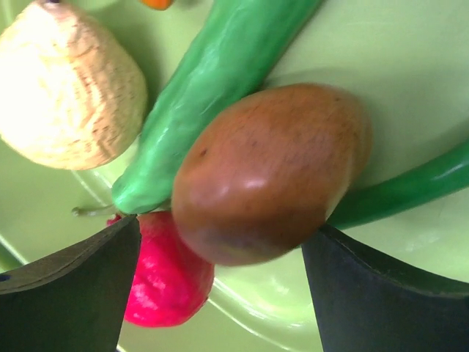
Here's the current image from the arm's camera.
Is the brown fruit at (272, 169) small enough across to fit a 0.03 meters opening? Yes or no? no
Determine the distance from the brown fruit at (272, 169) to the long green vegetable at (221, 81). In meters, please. The straight-line distance between the brown fruit at (272, 169) and the long green vegetable at (221, 81) is 0.046 meters.
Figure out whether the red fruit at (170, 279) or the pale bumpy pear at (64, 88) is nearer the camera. For the pale bumpy pear at (64, 88) versus the red fruit at (170, 279), closer to the camera is the pale bumpy pear.
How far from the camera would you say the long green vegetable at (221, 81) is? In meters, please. The long green vegetable at (221, 81) is at a depth of 0.128 meters.
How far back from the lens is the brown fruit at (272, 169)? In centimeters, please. The camera sees the brown fruit at (272, 169) at a depth of 10.4 centimeters.
